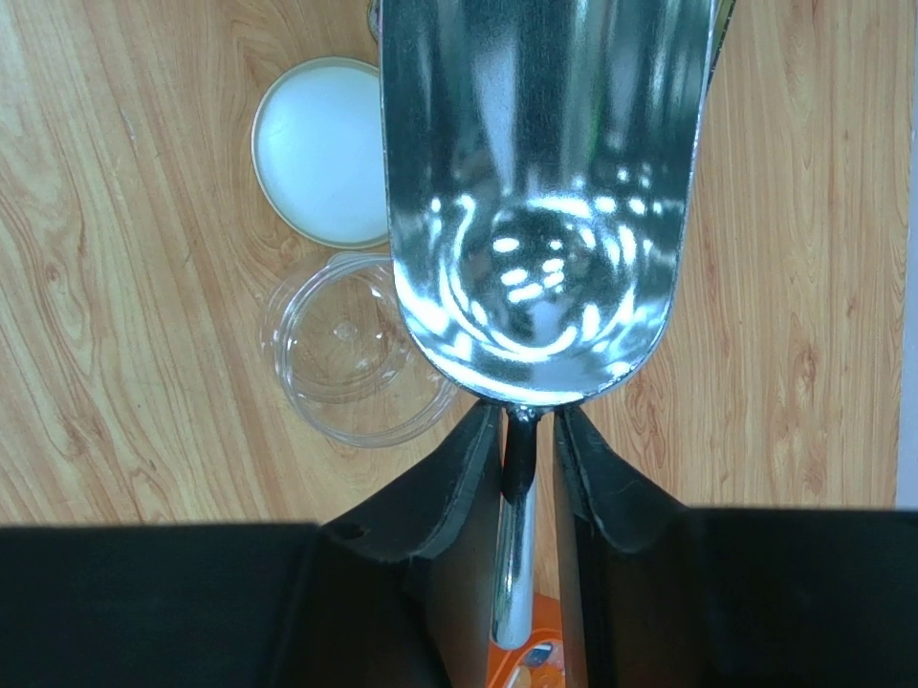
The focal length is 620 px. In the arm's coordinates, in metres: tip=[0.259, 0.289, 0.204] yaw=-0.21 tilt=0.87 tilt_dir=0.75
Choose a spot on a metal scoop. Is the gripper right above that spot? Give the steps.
Metal scoop: pixel (545, 92)
Where the gripper would land: (315, 314)
Error right in the image ~ -0.010 m, after correcting for the viewing angle (in raw pixels, the point is right of the landing spot)
Error up in the image ~ 0.068 m
Image right, in the arm's axes = (cos(yaw), sin(yaw)) = (cos(-0.21), sin(-0.21)) = (0.978, -0.208)
Image up, in the arm's axes = (-sin(yaw), cos(yaw)) = (0.208, 0.978)
Move = error right * image right + error up * image up = -0.010 * (0.978, -0.208) + 0.068 * (0.208, 0.978) = (0.004, 0.069) m
New position = tip + move = (0.259, 0.289) + (0.004, 0.069) = (0.263, 0.358) m
Distance to move = sqrt(0.004**2 + 0.069**2) = 0.069 m
Lined up (within 0.02 m)? 0.069 >= 0.02, so no
